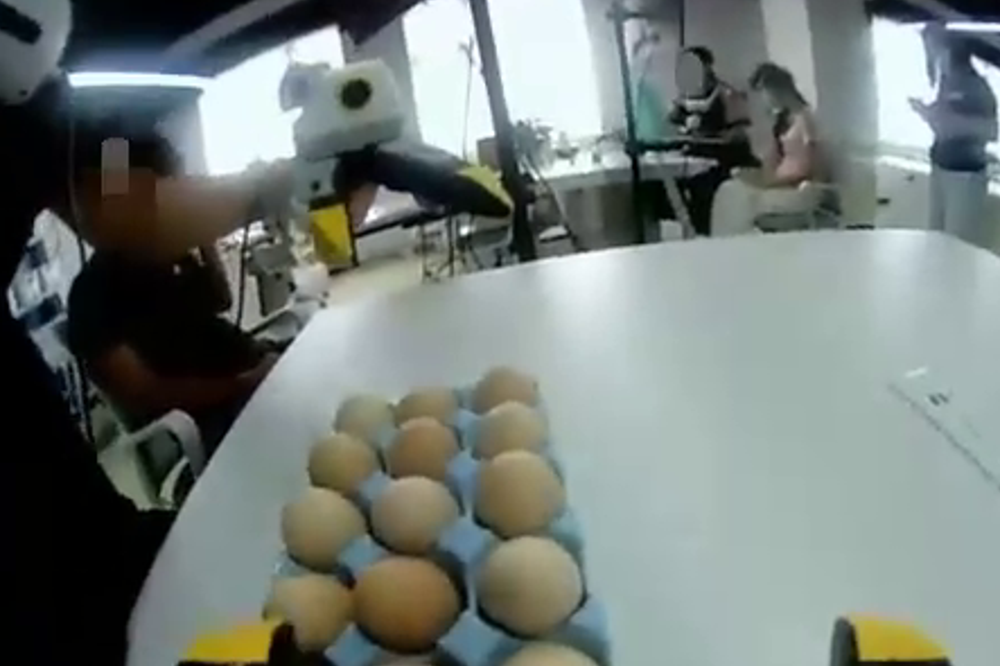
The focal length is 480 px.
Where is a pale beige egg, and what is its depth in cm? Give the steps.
Position in the image: (520, 491)
Edges: (475, 501), (561, 484)
Apparent size = sqrt((561 - 475)**2 + (501 - 484)**2) = 88 px
Real size ~ 3.8 cm
Depth = focal length * real size / apparent size = 480 * 3.8 / 88 = 20.7 cm
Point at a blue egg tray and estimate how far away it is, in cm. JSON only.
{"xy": [475, 644], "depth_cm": 14.9}
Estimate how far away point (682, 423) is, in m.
0.293
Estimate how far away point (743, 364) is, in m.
0.344
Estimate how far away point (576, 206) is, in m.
2.394
